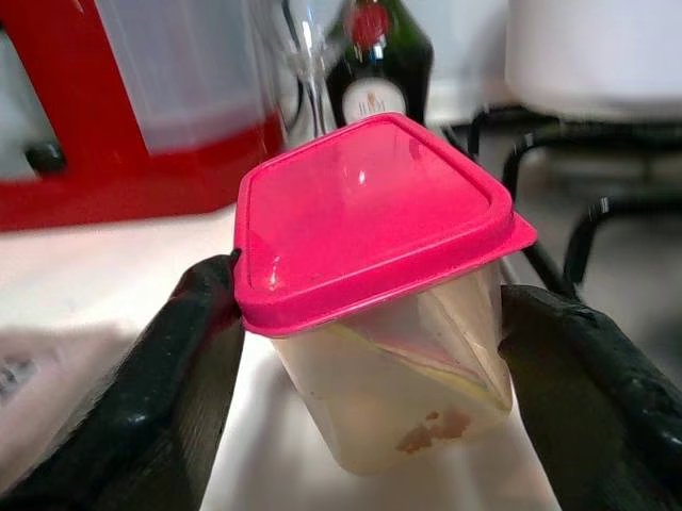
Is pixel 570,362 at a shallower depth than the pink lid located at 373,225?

yes

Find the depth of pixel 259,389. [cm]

16.0 cm

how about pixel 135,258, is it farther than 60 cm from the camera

no

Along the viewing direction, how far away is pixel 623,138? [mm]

259 mm

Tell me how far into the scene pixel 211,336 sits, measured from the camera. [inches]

2.8 in

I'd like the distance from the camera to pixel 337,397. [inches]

4.2 in

